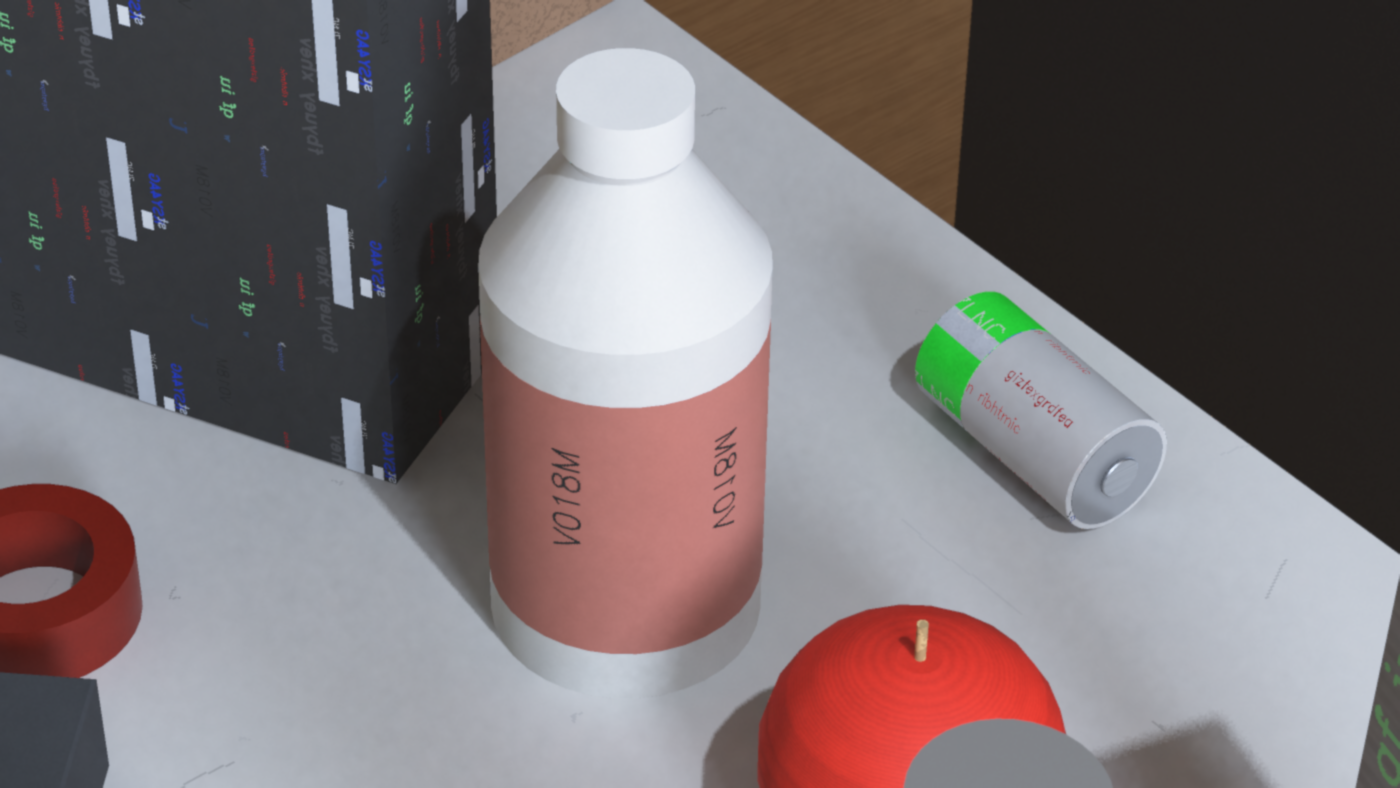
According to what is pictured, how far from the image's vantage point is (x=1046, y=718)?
0.741 metres

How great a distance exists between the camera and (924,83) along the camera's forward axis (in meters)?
2.526

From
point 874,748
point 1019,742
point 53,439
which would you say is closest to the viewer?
point 1019,742

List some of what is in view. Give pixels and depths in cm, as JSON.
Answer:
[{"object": "battery", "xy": [1040, 409], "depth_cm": 84.9}]

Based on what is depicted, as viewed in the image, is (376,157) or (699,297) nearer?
(699,297)

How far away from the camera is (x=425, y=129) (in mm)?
821

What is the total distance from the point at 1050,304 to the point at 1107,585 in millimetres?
109

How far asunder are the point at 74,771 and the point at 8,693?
2.6 cm

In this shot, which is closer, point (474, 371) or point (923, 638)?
point (923, 638)

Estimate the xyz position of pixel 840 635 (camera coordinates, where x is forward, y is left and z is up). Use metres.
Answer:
(0.748, -0.031, -0.053)

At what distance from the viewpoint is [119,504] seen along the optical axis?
0.862 metres

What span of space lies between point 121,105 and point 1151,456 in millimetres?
269

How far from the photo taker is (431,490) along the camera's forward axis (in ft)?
2.846

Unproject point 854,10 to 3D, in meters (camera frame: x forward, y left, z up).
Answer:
(2.595, -0.117, 0.291)

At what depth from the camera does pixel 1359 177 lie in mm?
1150

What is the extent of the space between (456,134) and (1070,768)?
0.388 metres

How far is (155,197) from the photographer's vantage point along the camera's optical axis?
33.07 inches

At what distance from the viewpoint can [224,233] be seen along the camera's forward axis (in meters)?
0.837
